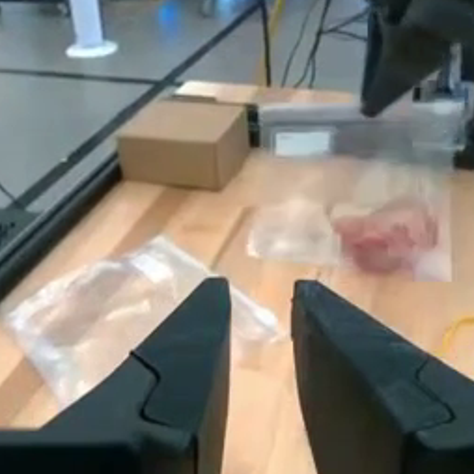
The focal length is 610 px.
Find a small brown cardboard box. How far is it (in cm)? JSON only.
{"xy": [185, 140], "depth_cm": 58.7}
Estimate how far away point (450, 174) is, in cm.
60.0
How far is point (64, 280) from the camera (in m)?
0.49
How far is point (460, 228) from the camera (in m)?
0.52
